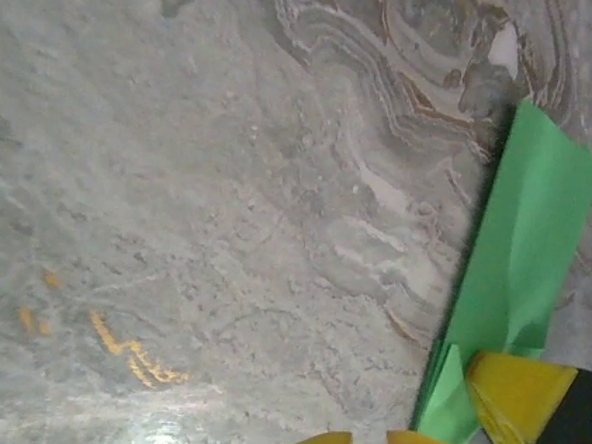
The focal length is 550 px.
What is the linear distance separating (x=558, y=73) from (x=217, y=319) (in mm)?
184

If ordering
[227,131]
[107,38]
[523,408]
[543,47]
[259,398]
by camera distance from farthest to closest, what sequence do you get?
[543,47]
[523,408]
[259,398]
[227,131]
[107,38]

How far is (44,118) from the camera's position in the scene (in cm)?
11.6

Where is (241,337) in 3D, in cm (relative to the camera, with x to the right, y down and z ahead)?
(-1.5, 3.3, 15.6)

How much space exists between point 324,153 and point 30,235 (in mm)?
79

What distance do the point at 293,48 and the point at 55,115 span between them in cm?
6.2

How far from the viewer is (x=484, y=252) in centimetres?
22.1

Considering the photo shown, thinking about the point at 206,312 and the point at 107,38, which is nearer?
the point at 107,38

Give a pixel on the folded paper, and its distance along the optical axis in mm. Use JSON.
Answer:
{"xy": [523, 233], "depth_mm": 237}

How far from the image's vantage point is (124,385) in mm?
137

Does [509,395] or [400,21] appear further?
[509,395]

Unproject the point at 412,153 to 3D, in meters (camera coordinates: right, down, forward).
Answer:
(0.039, -0.023, 0.185)

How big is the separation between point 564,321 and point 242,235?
0.22 meters

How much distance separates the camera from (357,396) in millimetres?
191

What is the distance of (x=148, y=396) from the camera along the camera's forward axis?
0.14 metres

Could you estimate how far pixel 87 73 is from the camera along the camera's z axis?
120mm

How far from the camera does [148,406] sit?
14.2 centimetres

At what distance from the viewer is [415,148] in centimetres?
18.5
